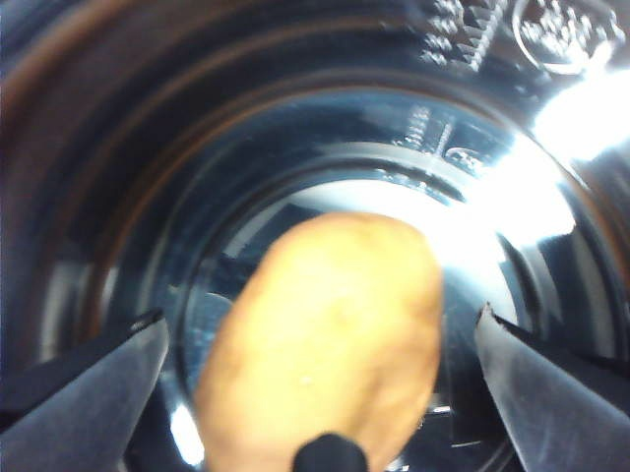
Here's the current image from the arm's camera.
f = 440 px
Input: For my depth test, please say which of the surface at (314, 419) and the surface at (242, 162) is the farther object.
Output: The surface at (242, 162)
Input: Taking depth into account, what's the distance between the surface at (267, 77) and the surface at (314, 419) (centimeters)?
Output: Roughly 10.1 cm
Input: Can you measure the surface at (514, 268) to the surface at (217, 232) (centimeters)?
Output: Roughly 11.7 cm
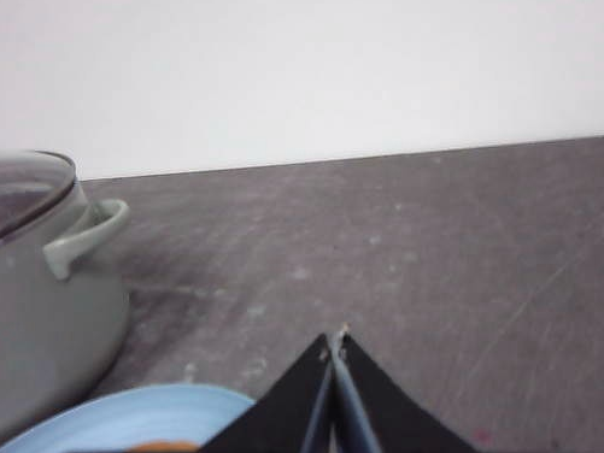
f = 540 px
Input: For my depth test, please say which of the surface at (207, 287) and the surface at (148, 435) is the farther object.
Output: The surface at (207, 287)
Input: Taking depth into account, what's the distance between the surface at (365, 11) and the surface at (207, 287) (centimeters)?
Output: Roughly 41.2 cm
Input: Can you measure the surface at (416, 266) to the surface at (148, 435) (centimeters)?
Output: Roughly 25.2 cm
